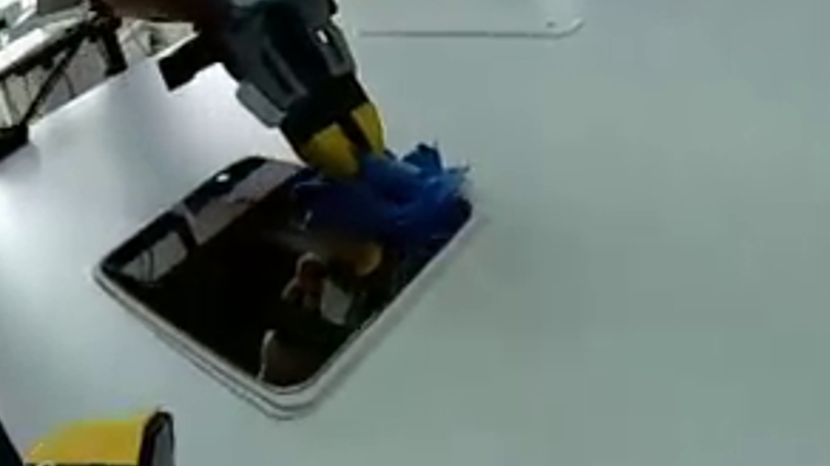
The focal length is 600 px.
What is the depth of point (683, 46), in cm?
52.6
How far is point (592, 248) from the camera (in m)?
0.291
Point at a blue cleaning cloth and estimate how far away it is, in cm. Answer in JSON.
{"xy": [405, 203], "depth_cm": 33.0}
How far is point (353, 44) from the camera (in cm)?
69.7
